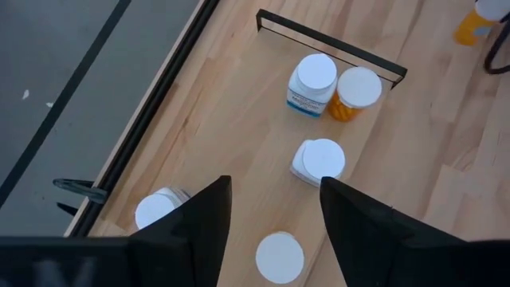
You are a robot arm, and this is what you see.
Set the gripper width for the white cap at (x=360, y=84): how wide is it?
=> 4.5 cm
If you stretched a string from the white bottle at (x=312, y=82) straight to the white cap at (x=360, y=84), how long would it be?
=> 5.5 cm
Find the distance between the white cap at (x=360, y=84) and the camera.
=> 26.9 cm
